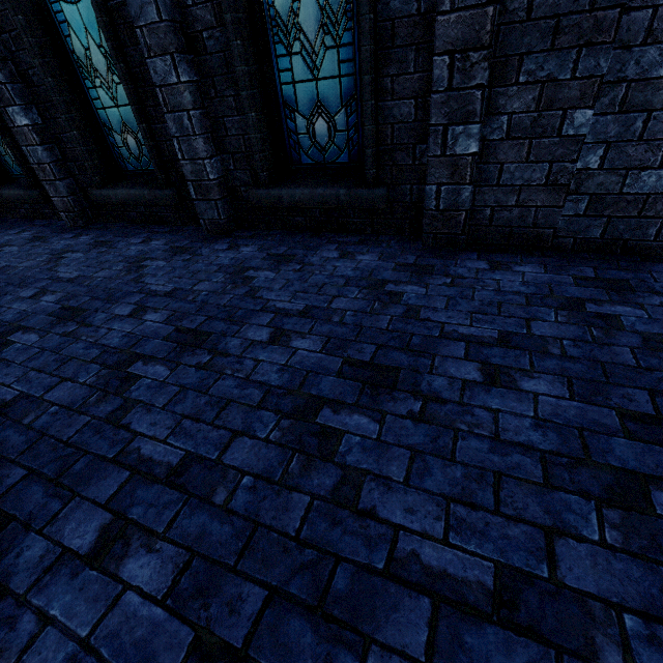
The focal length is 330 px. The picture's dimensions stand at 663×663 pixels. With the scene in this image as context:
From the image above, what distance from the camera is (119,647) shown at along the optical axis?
3.78 ft

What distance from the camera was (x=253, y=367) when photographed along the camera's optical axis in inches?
89.5

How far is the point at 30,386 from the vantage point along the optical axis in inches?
92.3

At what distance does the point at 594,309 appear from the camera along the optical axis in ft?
7.90

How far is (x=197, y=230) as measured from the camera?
4.82 meters

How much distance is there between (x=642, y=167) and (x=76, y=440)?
4439mm

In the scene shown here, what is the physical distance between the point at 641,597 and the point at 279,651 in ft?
4.06

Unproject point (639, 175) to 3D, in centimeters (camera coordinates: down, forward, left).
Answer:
(-125, 266, -247)

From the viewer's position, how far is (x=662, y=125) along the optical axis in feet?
8.04

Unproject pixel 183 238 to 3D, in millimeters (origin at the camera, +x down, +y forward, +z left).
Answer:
(-1283, 4586, 2042)

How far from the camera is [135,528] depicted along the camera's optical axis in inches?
58.1

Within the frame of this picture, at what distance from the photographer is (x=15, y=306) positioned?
342cm

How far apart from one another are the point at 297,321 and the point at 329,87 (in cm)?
263

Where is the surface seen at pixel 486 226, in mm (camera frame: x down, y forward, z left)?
(-1046, 3297, -1540)

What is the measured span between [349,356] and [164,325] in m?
1.66

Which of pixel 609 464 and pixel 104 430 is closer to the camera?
pixel 609 464

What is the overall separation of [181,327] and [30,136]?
183 inches

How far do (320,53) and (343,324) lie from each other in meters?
2.87

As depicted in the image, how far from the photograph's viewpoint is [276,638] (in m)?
1.13

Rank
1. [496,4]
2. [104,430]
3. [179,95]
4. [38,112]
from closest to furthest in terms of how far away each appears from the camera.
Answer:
[104,430] → [496,4] → [179,95] → [38,112]

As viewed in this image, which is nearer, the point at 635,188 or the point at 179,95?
the point at 635,188

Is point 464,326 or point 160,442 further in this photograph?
point 464,326

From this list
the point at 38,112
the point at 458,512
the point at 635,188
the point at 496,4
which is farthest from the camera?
the point at 38,112
